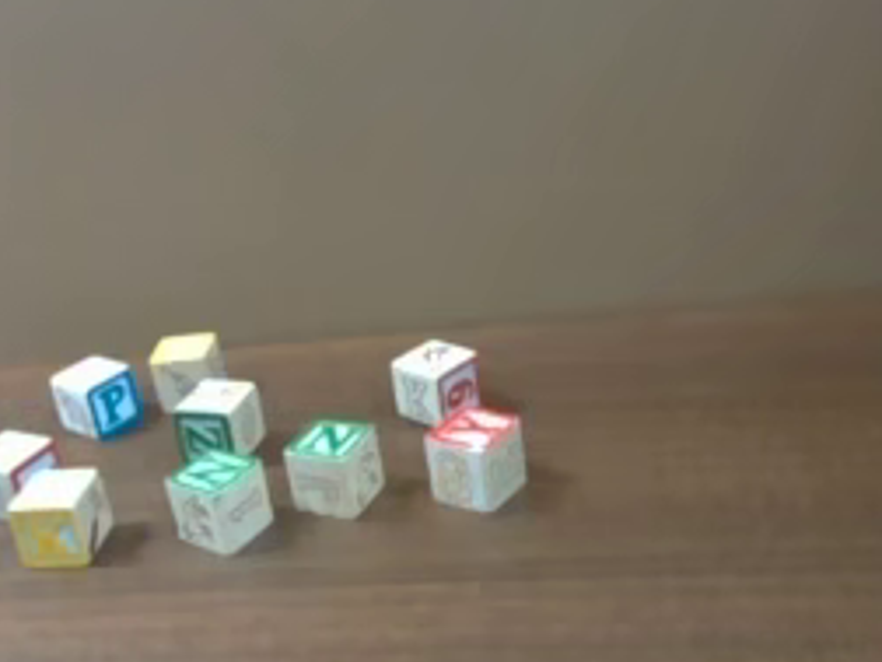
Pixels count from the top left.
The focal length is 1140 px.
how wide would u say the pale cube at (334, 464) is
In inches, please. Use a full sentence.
The pale cube at (334, 464) measures 1.6 inches across.
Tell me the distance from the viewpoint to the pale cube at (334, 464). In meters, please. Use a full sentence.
The range from the camera to the pale cube at (334, 464) is 0.468 meters.
